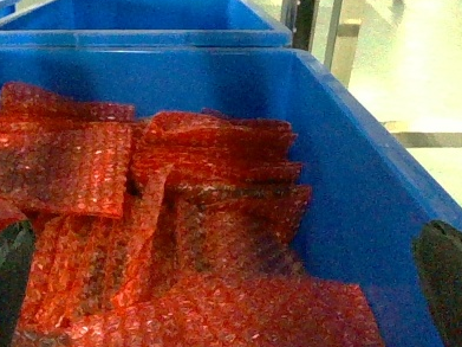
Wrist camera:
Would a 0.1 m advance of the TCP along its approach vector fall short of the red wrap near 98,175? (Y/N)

Y

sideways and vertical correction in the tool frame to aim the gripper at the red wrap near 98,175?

left 0.076 m, then down 0.154 m

